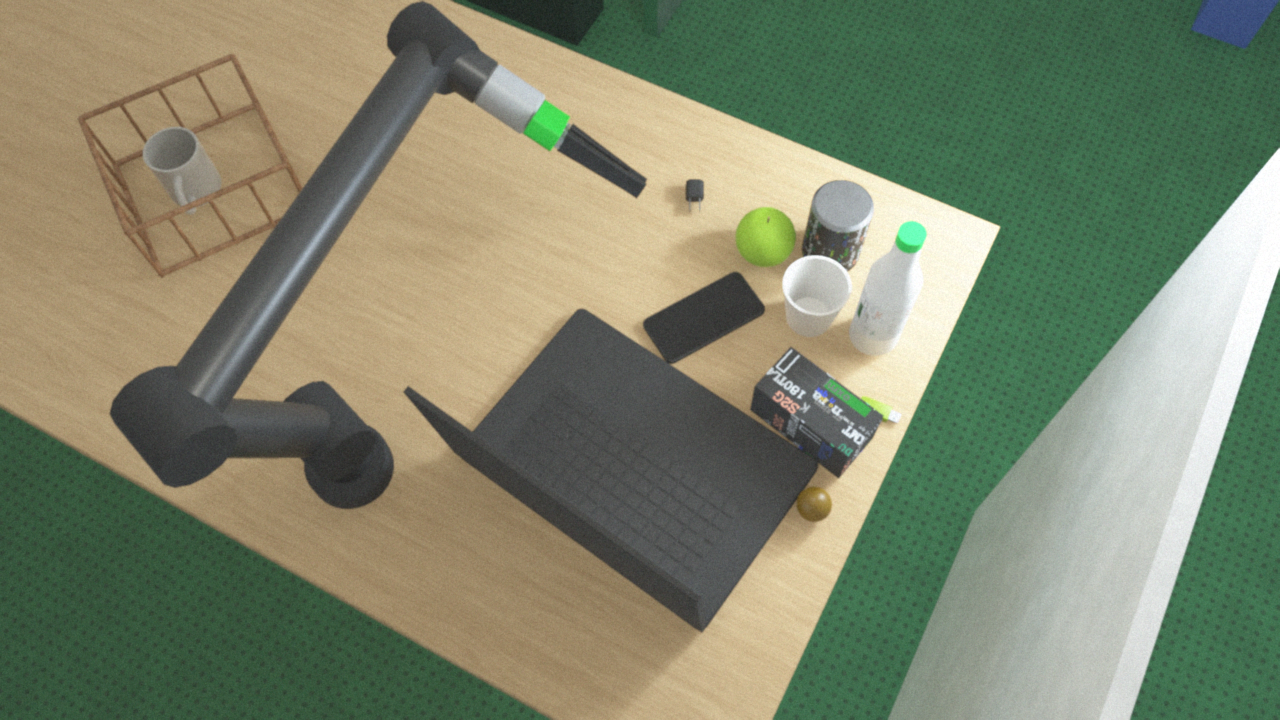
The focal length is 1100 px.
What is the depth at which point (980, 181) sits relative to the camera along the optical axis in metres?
2.53

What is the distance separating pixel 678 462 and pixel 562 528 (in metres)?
0.16

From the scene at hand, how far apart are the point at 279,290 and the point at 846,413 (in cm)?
61.5

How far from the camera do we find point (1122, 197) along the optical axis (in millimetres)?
2507

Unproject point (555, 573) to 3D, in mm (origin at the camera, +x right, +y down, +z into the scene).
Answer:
(-94, 238, 1226)

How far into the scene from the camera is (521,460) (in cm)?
127.1

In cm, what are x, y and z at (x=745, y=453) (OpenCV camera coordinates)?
(12.2, 10.8, 127.1)

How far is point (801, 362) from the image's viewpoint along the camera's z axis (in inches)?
49.42

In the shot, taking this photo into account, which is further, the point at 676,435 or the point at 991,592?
the point at 991,592

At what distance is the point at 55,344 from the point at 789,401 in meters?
0.90

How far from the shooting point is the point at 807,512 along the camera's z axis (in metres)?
1.22

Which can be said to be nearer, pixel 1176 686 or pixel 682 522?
pixel 682 522

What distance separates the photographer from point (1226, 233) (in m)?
1.17

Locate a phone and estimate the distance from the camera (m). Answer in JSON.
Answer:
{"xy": [703, 317], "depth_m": 1.353}

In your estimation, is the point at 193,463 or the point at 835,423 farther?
the point at 835,423

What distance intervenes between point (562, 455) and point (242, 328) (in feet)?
1.33

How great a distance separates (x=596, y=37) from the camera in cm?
273.7

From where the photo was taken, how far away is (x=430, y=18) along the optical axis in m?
1.25

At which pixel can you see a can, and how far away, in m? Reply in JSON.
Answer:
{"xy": [838, 222], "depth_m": 1.290}
